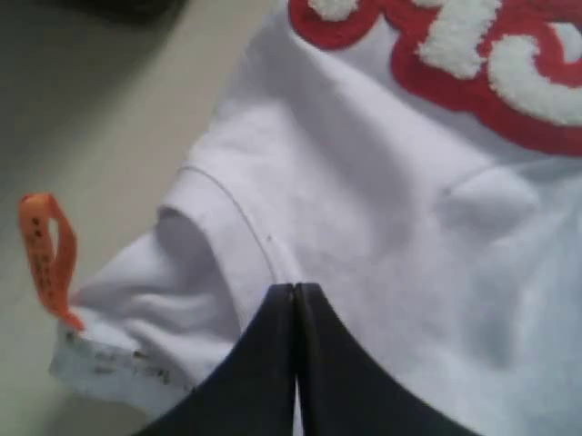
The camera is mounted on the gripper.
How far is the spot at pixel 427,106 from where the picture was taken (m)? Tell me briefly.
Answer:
That's 0.192 metres.
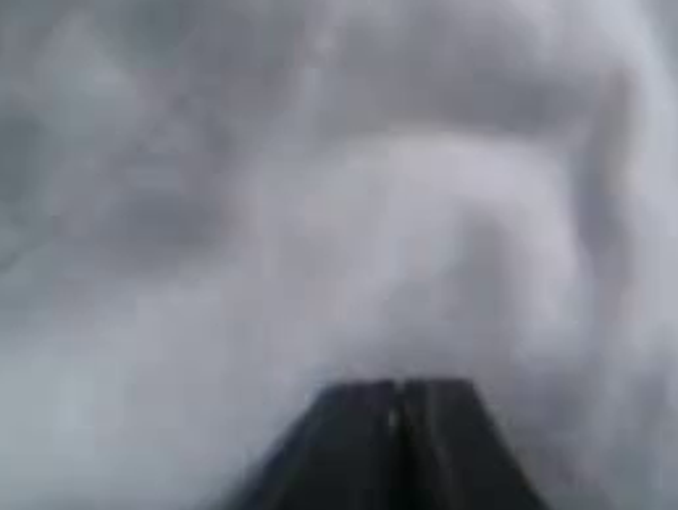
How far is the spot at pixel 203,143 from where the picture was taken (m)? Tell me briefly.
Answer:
That's 0.124 metres.
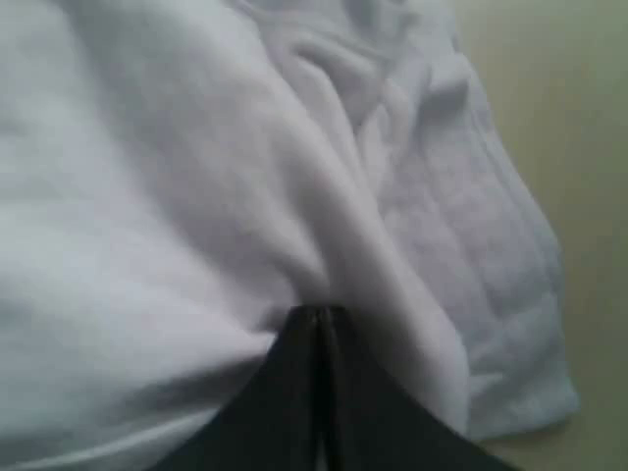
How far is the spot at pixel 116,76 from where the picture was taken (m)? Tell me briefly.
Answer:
That's 0.126 metres.
